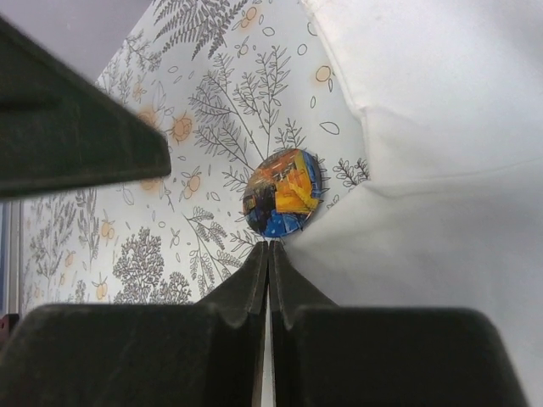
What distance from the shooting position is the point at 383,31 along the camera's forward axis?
14.4 cm

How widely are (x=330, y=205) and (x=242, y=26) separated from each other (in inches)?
5.29

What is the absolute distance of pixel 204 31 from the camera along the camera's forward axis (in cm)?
23.0

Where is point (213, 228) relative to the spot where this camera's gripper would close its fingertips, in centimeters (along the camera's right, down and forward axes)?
(-3.1, -0.7, 3.6)

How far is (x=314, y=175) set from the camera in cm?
14.8

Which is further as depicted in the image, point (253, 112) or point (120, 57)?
point (120, 57)

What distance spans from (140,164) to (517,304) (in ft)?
0.404

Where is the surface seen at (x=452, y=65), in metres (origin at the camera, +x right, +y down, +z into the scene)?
(0.068, -0.053, 0.123)

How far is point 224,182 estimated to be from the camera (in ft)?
0.615

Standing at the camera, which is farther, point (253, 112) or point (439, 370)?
point (253, 112)

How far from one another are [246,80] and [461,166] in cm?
12.7

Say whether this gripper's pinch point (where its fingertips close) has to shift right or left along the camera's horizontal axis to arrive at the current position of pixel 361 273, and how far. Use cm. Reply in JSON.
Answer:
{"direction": "right", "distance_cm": 3.6}

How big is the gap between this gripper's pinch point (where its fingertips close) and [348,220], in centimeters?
3.8

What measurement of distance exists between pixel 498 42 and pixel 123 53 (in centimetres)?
29.9

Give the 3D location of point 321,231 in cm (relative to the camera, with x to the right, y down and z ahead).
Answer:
(2.1, 1.0, 14.4)

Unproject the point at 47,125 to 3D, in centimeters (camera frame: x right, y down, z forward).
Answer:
(-6.6, -2.4, 9.6)

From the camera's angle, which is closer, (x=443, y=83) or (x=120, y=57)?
(x=443, y=83)

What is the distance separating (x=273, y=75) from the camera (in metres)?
0.180

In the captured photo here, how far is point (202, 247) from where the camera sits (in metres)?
0.188

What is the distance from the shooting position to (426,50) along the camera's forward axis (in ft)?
0.429

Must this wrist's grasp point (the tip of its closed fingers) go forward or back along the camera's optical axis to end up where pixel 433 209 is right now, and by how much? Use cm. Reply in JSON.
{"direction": "back", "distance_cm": 3.1}

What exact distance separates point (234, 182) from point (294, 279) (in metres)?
0.095

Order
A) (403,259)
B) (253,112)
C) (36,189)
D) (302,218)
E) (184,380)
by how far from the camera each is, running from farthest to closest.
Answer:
(253,112) > (302,218) > (403,259) > (36,189) > (184,380)

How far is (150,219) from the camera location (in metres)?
0.225

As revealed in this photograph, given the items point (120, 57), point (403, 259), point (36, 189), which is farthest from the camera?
point (120, 57)

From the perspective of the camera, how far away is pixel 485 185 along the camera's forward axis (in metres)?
0.109
